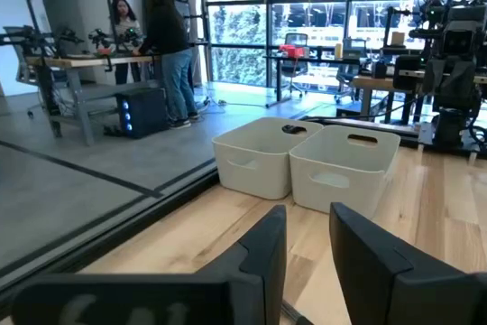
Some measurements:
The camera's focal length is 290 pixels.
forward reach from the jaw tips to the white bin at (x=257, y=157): 31.4 centimetres
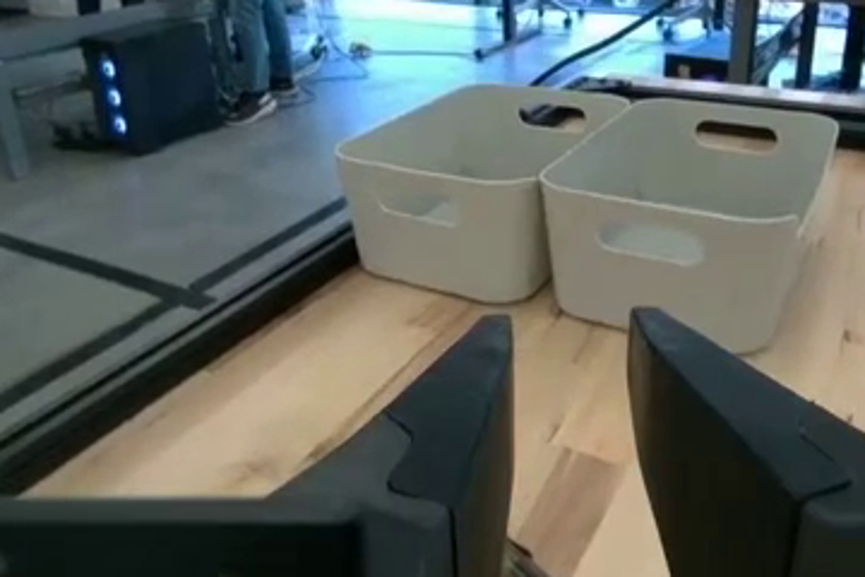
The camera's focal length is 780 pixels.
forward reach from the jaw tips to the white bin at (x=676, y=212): 26.2 centimetres
